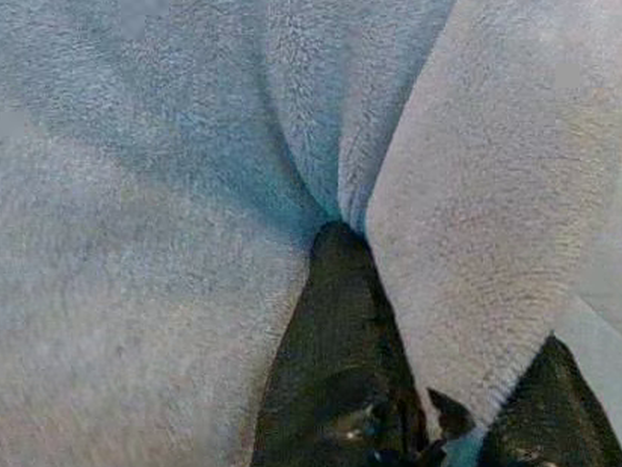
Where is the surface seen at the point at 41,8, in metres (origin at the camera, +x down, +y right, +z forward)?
(-0.033, -0.039, 0.092)

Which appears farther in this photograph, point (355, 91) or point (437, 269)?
point (355, 91)

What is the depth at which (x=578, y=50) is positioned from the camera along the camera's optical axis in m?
0.078

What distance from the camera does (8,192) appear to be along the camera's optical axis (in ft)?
0.280

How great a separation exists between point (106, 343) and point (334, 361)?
3.1 cm

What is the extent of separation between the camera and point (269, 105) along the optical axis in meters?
0.093

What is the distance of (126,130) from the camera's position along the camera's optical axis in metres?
0.094

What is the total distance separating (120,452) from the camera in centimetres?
7.3

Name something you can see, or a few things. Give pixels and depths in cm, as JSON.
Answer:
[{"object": "pillow", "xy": [514, 224], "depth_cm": 6.7}]

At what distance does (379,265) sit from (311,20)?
0.039m

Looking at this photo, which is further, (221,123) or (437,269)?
(221,123)

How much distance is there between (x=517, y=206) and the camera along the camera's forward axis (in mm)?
68

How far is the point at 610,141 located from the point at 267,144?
0.049 metres

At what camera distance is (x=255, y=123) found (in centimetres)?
9.5

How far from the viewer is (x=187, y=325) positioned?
0.277ft

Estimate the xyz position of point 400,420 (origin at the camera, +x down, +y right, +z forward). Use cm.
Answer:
(1.8, 0.9, 6.1)

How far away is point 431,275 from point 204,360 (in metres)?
0.032
